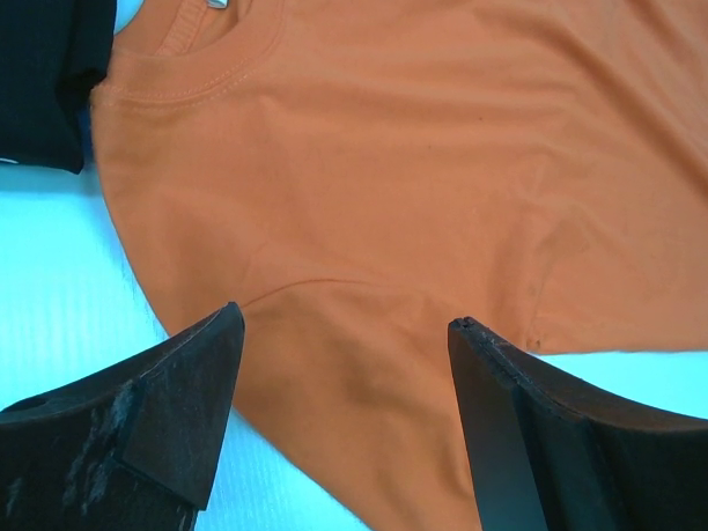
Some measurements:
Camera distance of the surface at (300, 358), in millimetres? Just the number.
221
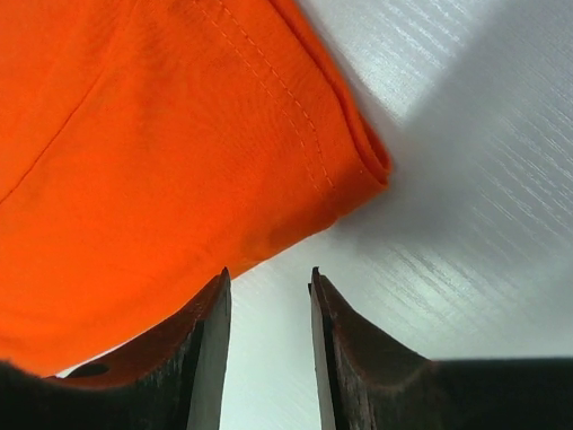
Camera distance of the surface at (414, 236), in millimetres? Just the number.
146
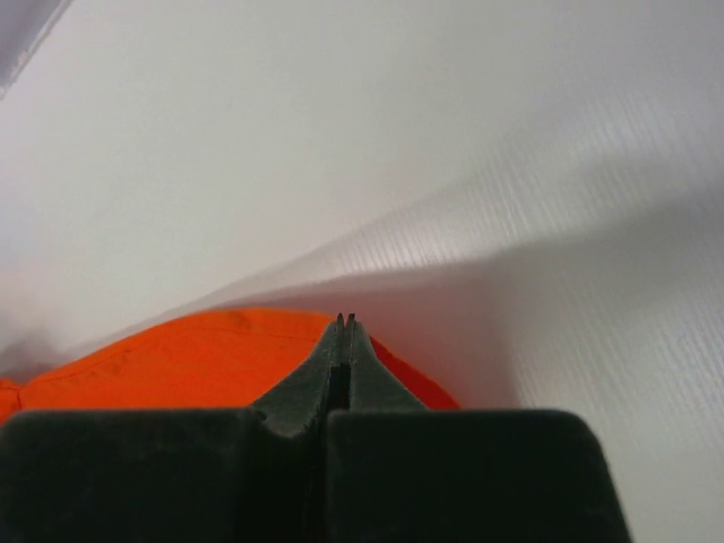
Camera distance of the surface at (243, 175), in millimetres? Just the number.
281
